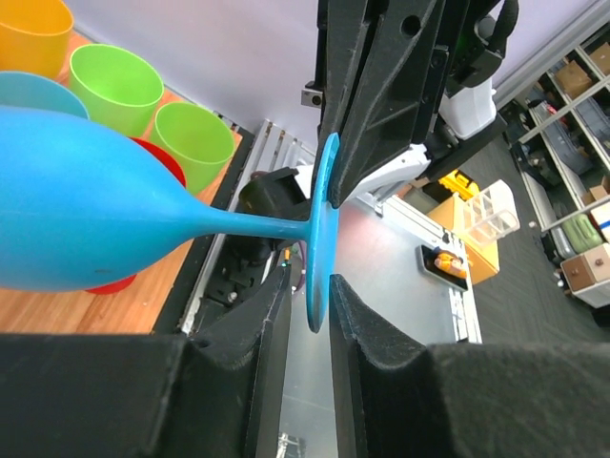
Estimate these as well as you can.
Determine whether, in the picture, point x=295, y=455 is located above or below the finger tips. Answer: below
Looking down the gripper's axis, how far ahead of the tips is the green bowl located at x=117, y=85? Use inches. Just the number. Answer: 11.5
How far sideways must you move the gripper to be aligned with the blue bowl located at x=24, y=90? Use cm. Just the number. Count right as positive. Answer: -24.5
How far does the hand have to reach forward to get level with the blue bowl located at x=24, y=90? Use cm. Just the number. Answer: 20.3
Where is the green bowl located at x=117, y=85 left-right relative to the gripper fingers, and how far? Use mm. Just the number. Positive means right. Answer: -215
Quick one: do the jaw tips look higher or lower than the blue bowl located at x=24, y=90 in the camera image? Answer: lower
